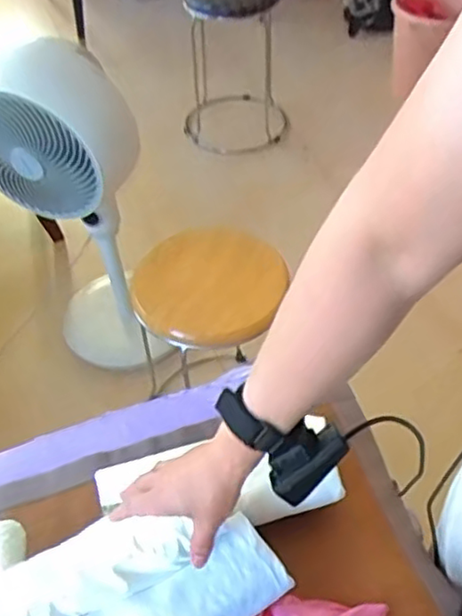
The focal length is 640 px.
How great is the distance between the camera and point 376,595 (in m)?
0.679

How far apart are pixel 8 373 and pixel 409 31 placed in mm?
1627

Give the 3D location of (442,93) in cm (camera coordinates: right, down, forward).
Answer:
(10.3, -10.3, 31.7)

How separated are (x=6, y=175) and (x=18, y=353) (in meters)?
0.579

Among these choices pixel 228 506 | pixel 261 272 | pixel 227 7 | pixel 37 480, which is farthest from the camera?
pixel 227 7

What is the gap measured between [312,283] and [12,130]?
827mm

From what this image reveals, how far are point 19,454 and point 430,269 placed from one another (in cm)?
67.2

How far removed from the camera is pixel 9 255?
1976mm

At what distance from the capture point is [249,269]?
119.7 centimetres

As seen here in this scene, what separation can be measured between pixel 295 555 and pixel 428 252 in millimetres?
437

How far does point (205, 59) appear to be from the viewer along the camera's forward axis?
7.708 feet

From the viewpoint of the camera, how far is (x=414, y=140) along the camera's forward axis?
13.25 inches

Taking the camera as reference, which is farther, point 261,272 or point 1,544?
point 261,272

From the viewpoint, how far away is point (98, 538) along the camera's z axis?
0.639 m

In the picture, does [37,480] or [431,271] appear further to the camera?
[37,480]

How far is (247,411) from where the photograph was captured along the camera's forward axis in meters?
0.494

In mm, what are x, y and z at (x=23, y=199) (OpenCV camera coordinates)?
(-385, -198, 1228)

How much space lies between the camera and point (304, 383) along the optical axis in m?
0.454

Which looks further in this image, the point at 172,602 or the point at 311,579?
the point at 311,579

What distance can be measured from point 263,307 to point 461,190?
0.813 m

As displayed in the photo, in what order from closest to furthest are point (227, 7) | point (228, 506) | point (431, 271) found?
1. point (431, 271)
2. point (228, 506)
3. point (227, 7)

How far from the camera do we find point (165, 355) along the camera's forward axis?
1.604m

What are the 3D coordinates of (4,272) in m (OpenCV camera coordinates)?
(-0.691, -0.103, 2.007)
